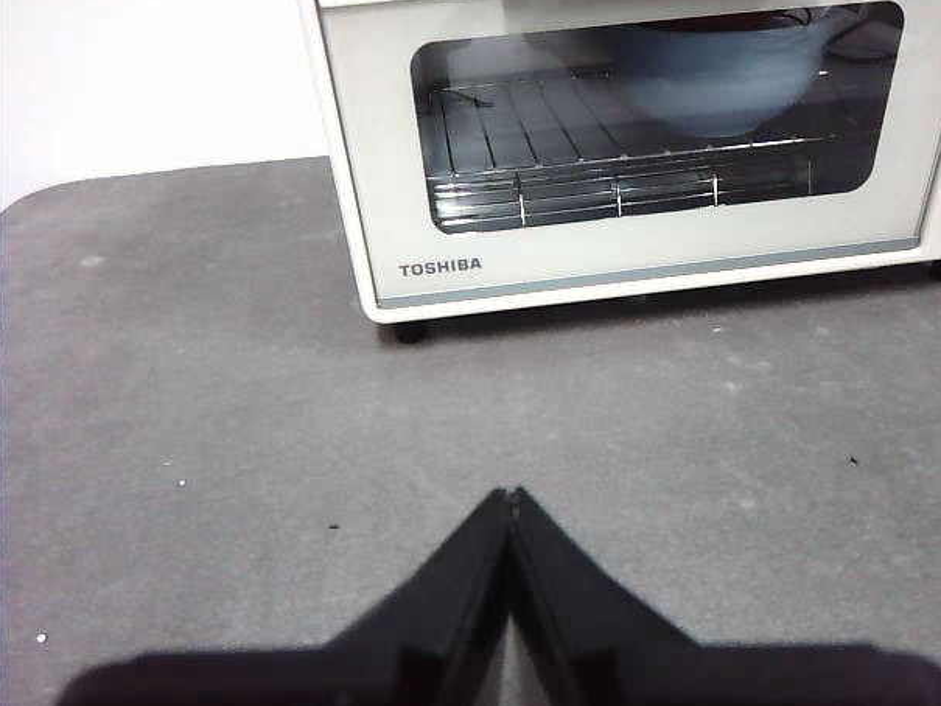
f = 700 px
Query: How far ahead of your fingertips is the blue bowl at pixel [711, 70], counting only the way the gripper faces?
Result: Roughly 240 millimeters.
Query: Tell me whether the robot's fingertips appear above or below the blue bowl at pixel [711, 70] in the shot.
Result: The robot's fingertips appear below the blue bowl at pixel [711, 70] in the shot.
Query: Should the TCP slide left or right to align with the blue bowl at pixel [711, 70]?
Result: I'd say right.
